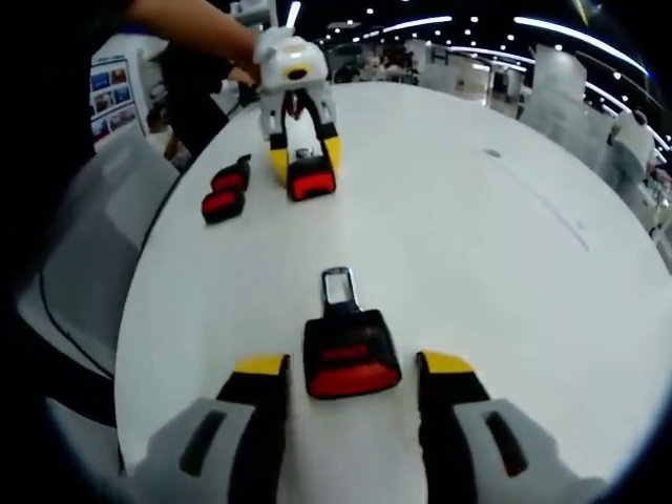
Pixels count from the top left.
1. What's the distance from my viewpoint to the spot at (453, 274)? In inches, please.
6 inches
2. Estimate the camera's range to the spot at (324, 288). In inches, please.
6 inches
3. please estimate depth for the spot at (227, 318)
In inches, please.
6 inches
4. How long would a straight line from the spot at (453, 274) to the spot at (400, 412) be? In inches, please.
4 inches
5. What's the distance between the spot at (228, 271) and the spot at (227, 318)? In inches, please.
2 inches
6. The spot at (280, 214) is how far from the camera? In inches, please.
9 inches
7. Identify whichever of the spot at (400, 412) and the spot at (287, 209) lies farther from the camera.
the spot at (287, 209)
